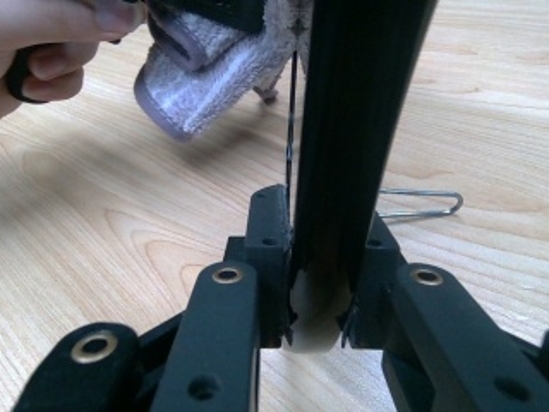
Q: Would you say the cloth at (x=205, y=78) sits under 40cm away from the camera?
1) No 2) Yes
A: 2)
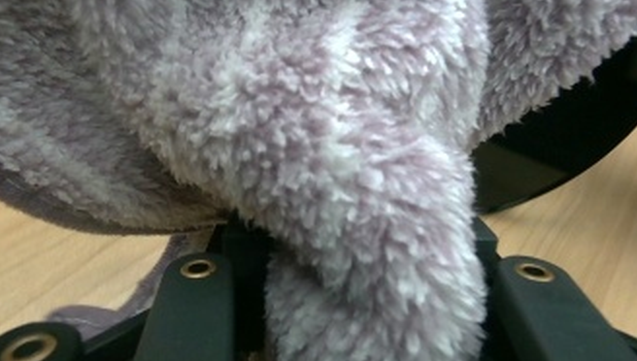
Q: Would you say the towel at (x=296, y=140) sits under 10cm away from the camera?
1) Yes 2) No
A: 1)
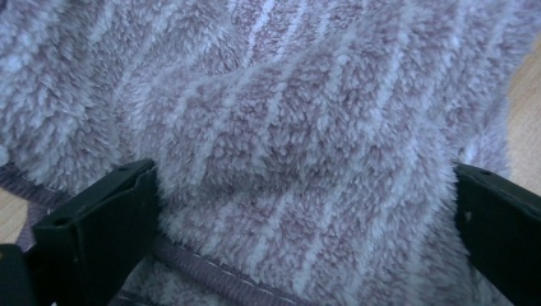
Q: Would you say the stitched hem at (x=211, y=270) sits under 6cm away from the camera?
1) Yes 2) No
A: 2)
